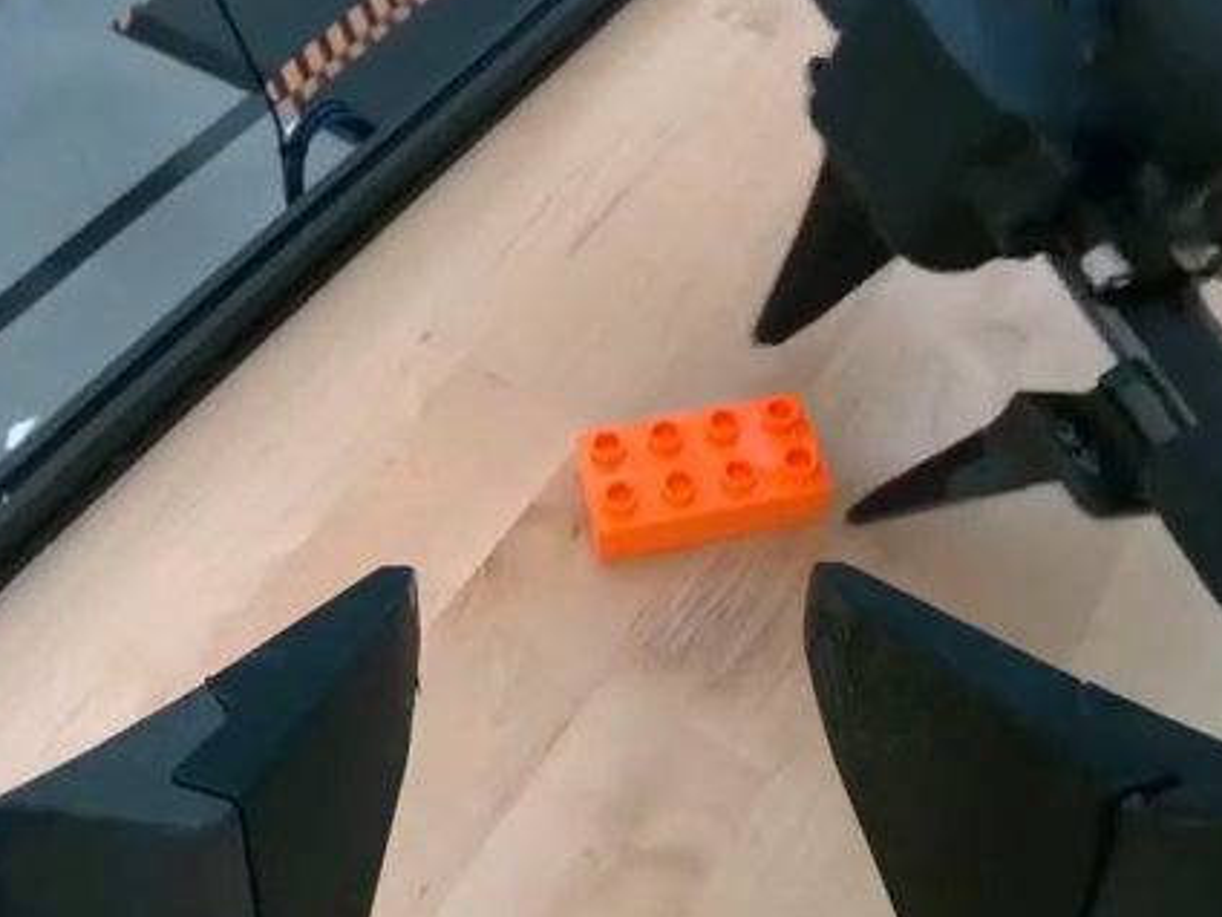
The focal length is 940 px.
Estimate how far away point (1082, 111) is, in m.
0.132
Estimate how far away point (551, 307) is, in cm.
30.9
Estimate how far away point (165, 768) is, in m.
0.062
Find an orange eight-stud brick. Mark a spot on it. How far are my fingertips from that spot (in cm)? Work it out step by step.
Where the fingertips would meet: at (613, 621), depth ≈ 11.0 cm
Orange eight-stud brick: at (707, 474), depth ≈ 25.1 cm
Ahead = object depth − fingertip depth = 25.1 − 11.0 = 14.1 cm
Right of the fingertips ≈ 3.8 cm
Down from the fingertips ≈ -1.5 cm
Total distance = √(ahead² + right² + down²) = √(14.1² + 3.8² + (-1.5)²) = 14.7 cm
